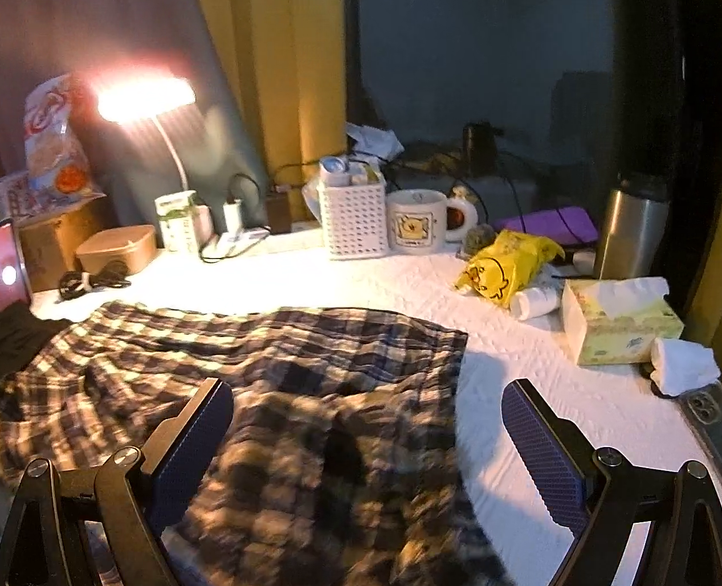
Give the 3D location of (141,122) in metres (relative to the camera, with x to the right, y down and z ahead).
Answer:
(-0.358, -0.271, 0.438)

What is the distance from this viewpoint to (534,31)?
0.43 m

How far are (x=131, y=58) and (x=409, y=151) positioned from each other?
49.7cm

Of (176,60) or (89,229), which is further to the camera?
(89,229)

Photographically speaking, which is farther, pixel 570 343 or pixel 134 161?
pixel 134 161

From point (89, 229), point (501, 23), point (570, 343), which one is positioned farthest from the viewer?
point (89, 229)

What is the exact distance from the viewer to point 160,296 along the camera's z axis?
18.21 inches

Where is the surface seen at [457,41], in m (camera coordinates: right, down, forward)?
(0.154, -0.408, 0.450)

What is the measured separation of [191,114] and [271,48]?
0.489 ft

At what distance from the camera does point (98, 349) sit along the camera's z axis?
12.17 inches

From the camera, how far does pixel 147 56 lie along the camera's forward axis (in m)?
0.37

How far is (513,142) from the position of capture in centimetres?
53.0

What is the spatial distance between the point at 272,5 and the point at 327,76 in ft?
0.47

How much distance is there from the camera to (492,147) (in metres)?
0.53

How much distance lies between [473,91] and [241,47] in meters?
0.38

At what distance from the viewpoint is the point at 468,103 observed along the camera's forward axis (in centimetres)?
50.0

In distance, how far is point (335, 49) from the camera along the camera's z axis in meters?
0.38

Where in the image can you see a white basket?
(351,221)
